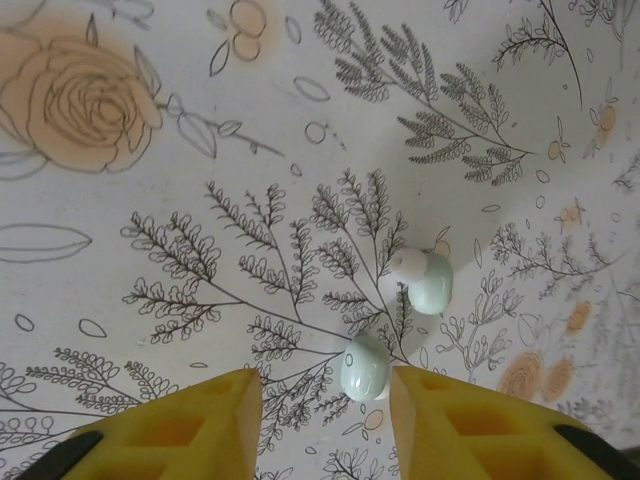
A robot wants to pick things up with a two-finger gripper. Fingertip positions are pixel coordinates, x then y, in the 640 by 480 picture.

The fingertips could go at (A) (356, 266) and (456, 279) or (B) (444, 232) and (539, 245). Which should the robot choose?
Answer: A

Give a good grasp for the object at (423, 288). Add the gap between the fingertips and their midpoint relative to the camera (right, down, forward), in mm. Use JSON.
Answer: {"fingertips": [[409, 331], [421, 217]], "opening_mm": 42, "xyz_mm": [33, 13, 137]}

